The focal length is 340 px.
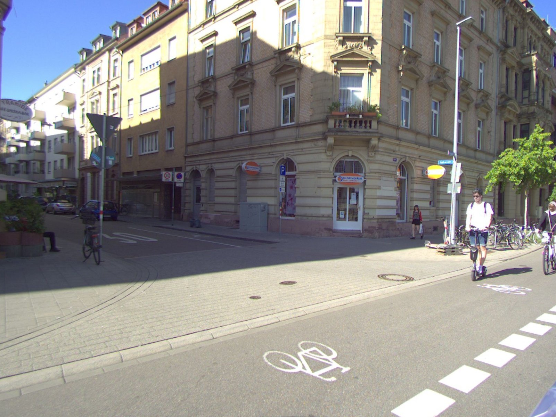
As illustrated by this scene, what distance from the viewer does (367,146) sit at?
51.6ft

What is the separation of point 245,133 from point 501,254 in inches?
539

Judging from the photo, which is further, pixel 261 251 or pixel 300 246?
pixel 300 246

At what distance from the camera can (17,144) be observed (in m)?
59.2

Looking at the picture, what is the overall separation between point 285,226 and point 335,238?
335 cm

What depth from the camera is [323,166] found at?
15904mm

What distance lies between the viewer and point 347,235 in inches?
621

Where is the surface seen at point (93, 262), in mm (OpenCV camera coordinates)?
(-4569, 1295, 8815)

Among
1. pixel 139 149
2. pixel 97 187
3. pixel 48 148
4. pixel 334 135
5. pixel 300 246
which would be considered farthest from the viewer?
pixel 48 148

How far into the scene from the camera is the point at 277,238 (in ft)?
50.2

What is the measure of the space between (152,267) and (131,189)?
77.1 feet

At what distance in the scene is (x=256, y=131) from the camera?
19.1m

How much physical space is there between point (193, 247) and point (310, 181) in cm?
663

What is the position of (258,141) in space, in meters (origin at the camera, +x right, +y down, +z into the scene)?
(-1.05, -3.54, 18.95)

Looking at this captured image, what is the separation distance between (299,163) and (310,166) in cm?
70

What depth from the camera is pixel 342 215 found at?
1631 centimetres

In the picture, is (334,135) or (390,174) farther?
(390,174)

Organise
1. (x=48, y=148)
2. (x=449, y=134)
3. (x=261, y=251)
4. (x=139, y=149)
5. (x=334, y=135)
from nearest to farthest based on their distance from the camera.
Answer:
(x=261, y=251) → (x=334, y=135) → (x=449, y=134) → (x=139, y=149) → (x=48, y=148)

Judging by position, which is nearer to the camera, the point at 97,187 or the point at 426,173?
the point at 426,173

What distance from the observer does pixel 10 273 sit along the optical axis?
284 inches

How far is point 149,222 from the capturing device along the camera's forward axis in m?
23.5

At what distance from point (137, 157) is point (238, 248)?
67.7ft

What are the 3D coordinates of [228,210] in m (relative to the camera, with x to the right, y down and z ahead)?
(-2.94, 0.13, 20.83)
